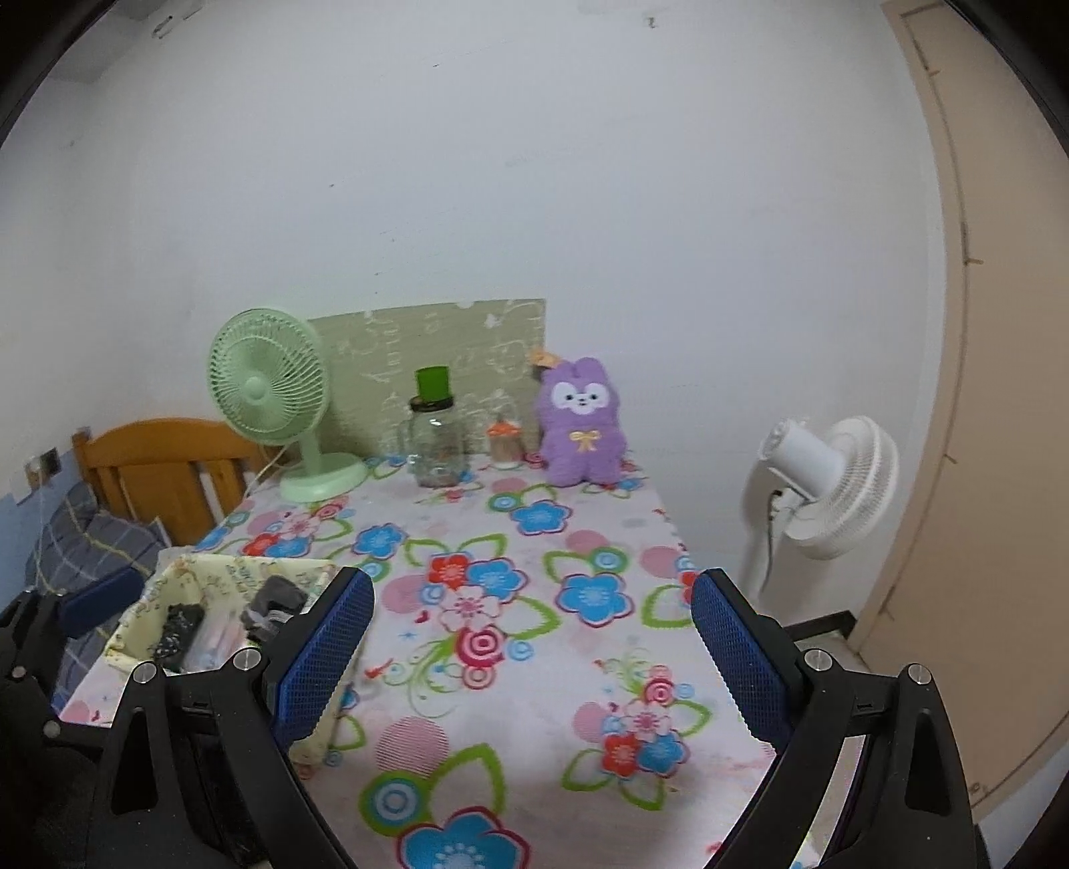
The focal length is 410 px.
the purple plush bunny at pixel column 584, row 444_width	12.4 centimetres
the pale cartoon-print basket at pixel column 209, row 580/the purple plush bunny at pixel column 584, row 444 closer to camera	The pale cartoon-print basket
